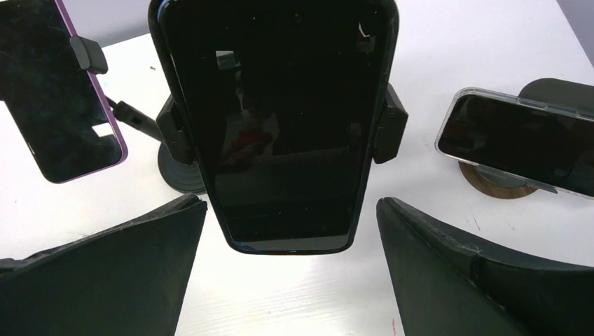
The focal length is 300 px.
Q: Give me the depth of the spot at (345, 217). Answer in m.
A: 0.156m
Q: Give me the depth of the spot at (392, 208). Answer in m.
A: 0.130m
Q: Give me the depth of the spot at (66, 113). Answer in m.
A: 0.228m
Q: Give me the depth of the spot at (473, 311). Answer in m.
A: 0.072m
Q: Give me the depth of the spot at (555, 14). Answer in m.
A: 0.383m
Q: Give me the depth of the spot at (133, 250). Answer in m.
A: 0.085m
